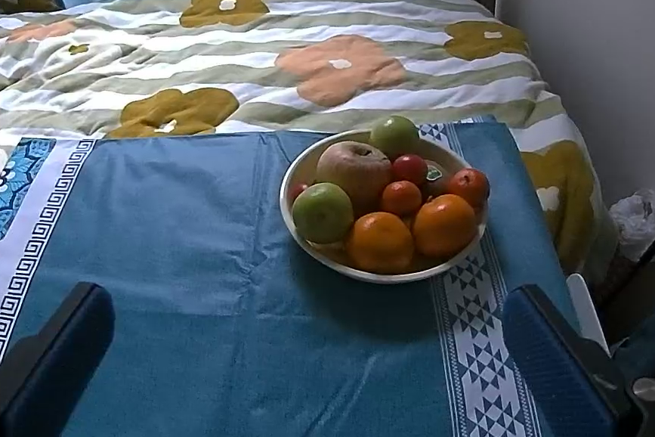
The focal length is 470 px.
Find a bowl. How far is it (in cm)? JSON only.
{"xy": [301, 171], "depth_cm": 47.3}
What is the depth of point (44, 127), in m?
0.93
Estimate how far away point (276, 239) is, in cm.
44.3
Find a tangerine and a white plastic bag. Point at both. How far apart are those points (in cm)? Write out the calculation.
Tangerine: pixel (380, 240), depth ≈ 37.6 cm
White plastic bag: pixel (641, 215), depth ≈ 76.5 cm
Difference across the image ≈ 62.9 cm
Depth difference = 76.5 - 37.6 = 38.9 cm
Straight-line distance = sqrt(difference across the image^2 + depth difference^2) = sqrt(62.9^2 + 38.9^2) = 74.0 cm
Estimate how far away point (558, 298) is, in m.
0.36
